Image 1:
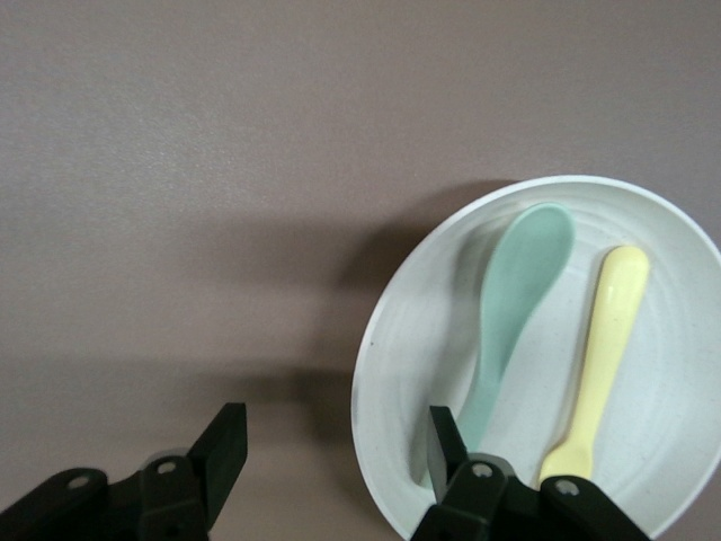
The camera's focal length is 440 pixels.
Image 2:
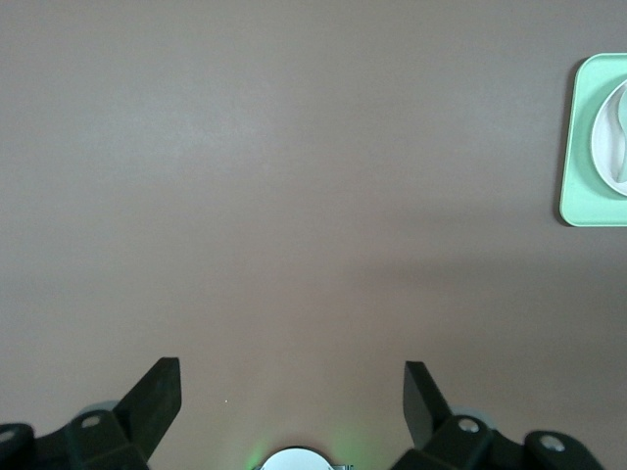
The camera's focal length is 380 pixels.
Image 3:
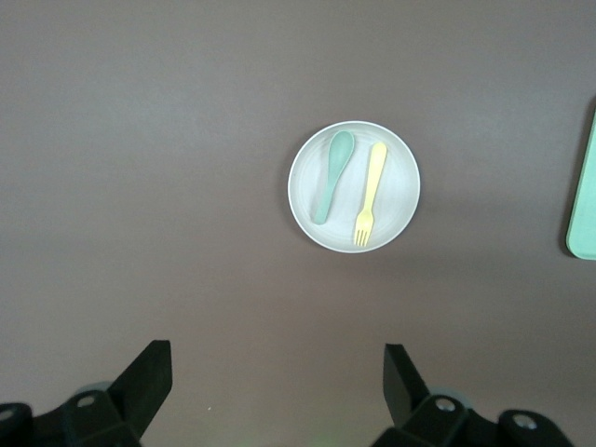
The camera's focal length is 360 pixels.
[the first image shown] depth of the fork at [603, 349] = 0.221 meters.
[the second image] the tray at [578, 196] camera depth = 0.617 meters.
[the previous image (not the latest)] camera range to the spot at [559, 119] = 0.600 meters.
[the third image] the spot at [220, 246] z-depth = 0.583 meters.
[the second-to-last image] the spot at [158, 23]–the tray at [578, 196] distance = 0.723 meters.
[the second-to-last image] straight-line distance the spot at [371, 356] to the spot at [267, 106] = 0.463 meters.
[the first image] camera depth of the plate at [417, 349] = 0.214 meters.
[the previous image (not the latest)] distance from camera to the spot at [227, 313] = 0.665 meters.
